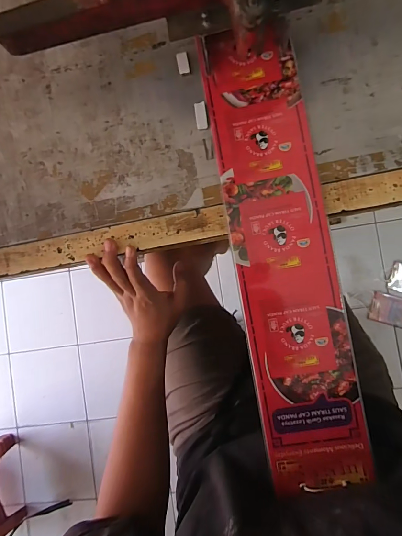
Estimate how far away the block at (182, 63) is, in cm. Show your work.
Edges: (181, 52), (185, 75)
Physical size: about 2.7 cm
Size in pixels = sqrt((185 - 181)^2 + (75 - 52)^2) = 23 px
Focal length: about 320 px
Distance from the camera = focal length * physical size / size in pixels = 320 * 2.7 / 23 = 37.6 cm
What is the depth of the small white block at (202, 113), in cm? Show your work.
Edges: (199, 102), (203, 130)
Physical size: about 3.2 cm
Size in pixels = sqrt((203 - 199)^2 + (130 - 102)^2) = 28 px
Distance from the camera = focal length * physical size / size in pixels = 320 * 3.2 / 28 = 36.6 cm
